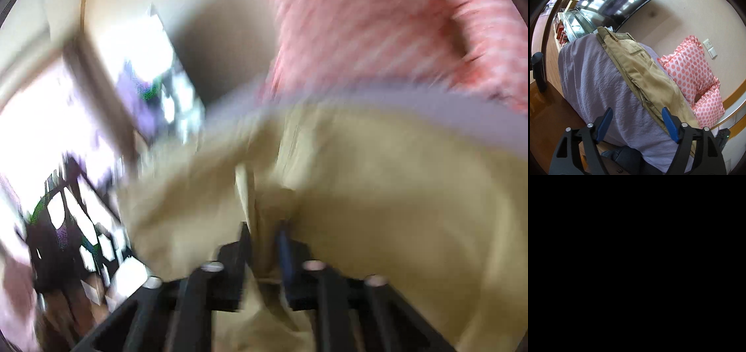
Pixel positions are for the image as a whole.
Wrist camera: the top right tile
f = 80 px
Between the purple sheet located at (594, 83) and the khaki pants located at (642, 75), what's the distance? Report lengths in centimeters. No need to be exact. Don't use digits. ten centimetres
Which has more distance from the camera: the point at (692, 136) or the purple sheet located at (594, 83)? the purple sheet located at (594, 83)
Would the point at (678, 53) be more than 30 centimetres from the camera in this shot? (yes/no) yes
